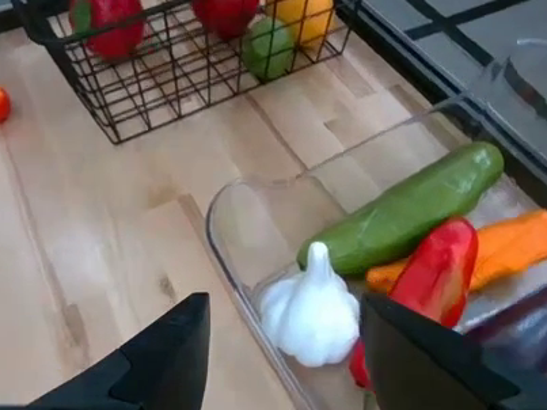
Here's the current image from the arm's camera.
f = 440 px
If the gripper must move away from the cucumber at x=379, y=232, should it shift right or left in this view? left
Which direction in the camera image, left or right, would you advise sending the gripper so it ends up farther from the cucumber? left
